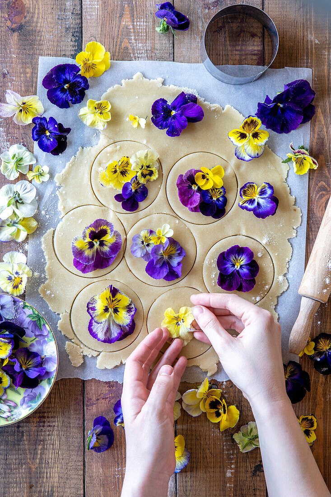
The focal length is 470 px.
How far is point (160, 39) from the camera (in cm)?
53.2
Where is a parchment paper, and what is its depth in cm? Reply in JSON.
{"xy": [90, 137], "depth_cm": 52.8}
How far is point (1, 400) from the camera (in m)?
0.51
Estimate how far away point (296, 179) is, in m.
0.53
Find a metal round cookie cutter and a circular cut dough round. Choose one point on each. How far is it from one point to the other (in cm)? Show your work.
Metal round cookie cutter: at (241, 69), depth ~ 53.5 cm
Circular cut dough round: at (76, 229), depth ~ 52.5 cm
Difference in the image plane ~ 26.2 cm
Depth difference = 53.5 - 52.5 = 1.0 cm
Distance = sqrt(difference in the image plane**2 + depth difference**2) = sqrt(26.2**2 + 1.0**2) = 26.2 cm
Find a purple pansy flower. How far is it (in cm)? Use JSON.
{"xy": [287, 107], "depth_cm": 52.1}
